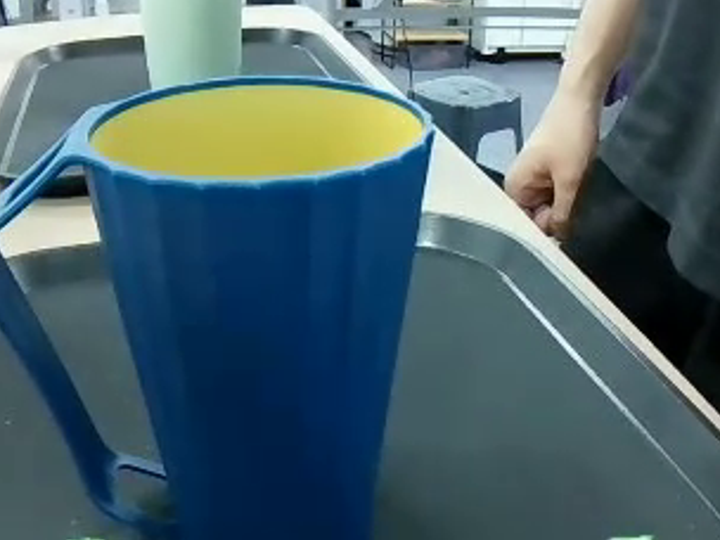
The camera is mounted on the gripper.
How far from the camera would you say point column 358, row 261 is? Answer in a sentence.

Its depth is about 17.7 centimeters.

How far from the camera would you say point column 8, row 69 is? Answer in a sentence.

Its depth is about 72.2 centimeters.

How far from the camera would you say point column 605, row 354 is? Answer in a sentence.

Its depth is about 31.7 centimeters.

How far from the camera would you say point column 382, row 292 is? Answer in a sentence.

Its depth is about 18.6 centimeters.

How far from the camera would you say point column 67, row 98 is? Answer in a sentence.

Its depth is about 61.8 centimeters.

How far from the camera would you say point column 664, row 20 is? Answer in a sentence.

Its depth is about 52.9 centimeters.

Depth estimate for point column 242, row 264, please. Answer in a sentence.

The camera is 16.8 centimeters from point column 242, row 264.

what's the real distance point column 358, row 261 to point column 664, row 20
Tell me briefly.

Best guess: 43.9 centimeters.

